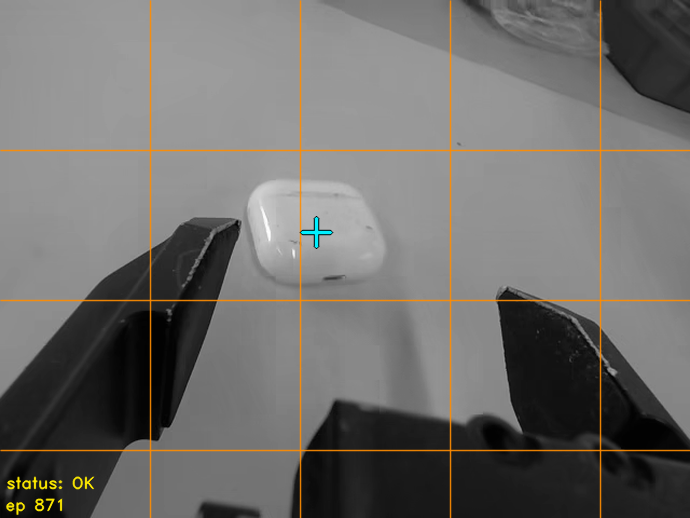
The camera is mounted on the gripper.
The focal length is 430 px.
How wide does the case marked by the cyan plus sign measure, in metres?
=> 0.048 meters.
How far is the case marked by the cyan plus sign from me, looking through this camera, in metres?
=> 0.152 meters.
